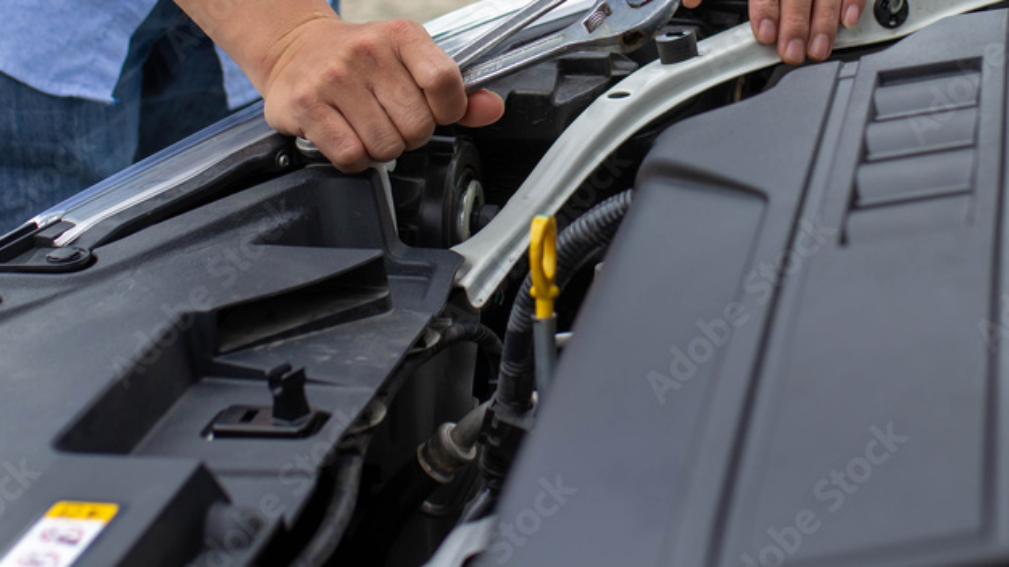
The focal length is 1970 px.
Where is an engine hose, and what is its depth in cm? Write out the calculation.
Position in the image: (524, 306)
Edges: (497, 403), (622, 190)
Size in pixels = sqrt((622 - 497)^2 + (403 - 190)^2) = 247 px
Actual size: about 14.5 cm
Depth = focal length * actual size / size in pixels = 1970 * 14.5 / 247 = 115.6 cm
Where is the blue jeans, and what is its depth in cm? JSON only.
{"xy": [28, 129], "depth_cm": 146.0}
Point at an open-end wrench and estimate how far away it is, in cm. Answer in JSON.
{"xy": [582, 34], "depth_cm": 133.5}
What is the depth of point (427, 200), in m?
1.259
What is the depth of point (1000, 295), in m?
0.956
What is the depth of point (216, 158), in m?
1.248
